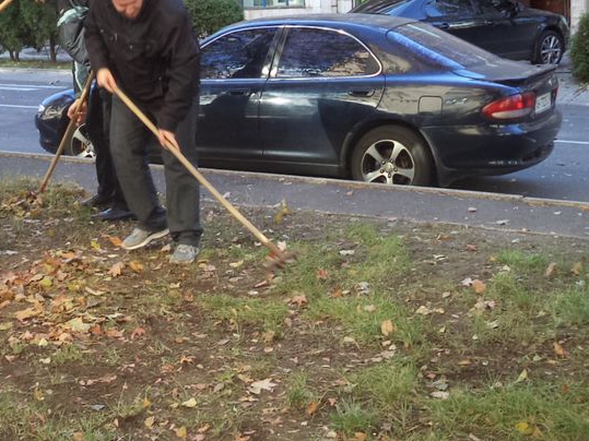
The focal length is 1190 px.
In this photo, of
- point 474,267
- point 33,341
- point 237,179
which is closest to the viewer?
point 33,341

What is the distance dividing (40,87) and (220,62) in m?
12.0

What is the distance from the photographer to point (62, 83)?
22714 mm

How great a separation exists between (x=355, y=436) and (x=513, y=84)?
220 inches

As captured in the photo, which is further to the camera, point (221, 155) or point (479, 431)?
point (221, 155)

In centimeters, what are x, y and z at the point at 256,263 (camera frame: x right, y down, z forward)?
(-24, 27, 745)

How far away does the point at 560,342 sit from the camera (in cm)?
581

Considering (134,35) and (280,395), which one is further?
(134,35)

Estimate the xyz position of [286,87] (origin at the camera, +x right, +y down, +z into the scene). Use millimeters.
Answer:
(-69, -1157, 10384)

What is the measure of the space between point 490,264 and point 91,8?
2.98 metres

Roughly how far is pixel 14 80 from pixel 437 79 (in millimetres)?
15837

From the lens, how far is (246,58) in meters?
10.7

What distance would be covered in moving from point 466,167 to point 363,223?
5.53 feet

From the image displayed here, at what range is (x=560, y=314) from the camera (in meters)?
6.14

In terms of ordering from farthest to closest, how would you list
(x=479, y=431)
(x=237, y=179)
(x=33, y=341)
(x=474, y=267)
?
(x=237, y=179) > (x=474, y=267) > (x=33, y=341) > (x=479, y=431)

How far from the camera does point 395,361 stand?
560 cm

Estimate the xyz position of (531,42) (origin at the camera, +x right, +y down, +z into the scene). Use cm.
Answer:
(425, -322, 2181)

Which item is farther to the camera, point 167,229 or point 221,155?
point 221,155

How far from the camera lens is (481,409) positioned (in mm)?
4993

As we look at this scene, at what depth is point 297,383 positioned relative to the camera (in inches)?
212

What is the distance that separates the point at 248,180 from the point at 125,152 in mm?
2714

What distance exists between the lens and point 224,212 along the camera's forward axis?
8.96 meters

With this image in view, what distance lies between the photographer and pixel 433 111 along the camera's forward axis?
9736 mm
